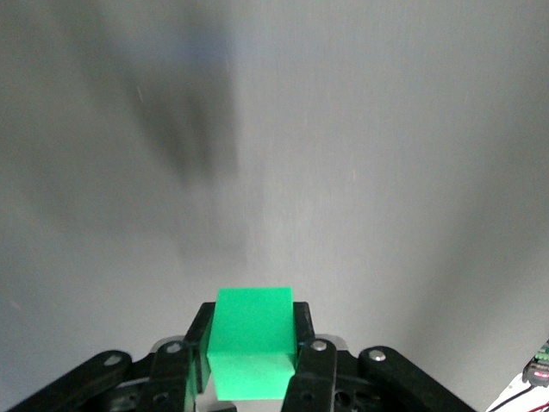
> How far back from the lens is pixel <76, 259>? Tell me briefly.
The camera is 223 millimetres from pixel <76, 259>.
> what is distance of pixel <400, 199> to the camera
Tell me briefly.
It's about 236 millimetres away.
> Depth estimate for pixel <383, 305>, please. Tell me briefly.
Pixel <383, 305> sits about 309 millimetres away.
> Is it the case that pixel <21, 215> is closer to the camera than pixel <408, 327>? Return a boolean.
true
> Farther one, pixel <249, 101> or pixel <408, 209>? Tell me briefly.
Pixel <408, 209>.
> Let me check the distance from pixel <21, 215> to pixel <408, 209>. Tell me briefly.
approx 253 millimetres
